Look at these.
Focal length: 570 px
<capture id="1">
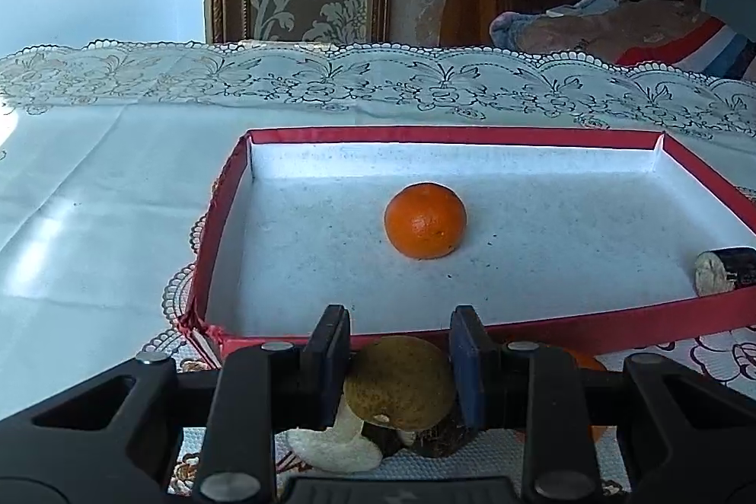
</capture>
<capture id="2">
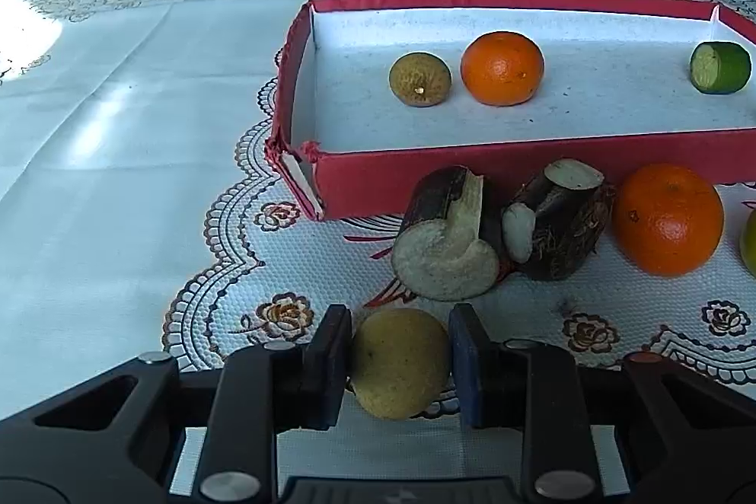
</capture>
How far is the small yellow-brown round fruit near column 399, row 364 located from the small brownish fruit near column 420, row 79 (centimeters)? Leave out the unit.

17.7

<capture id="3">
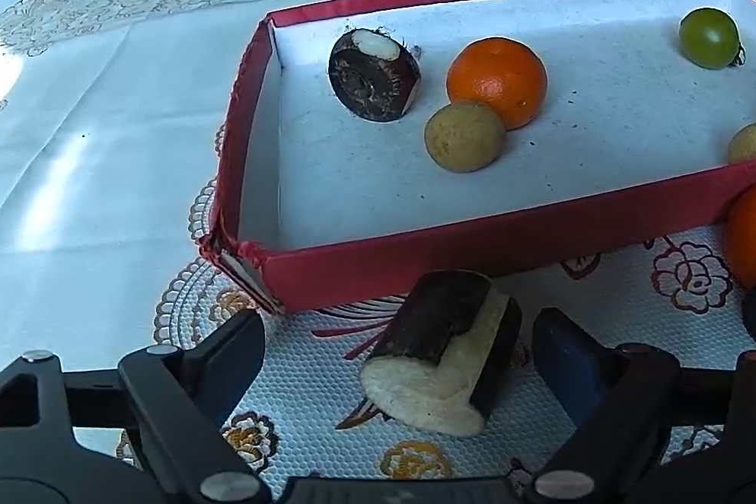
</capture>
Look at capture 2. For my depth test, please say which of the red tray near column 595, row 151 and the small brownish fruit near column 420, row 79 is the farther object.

small brownish fruit

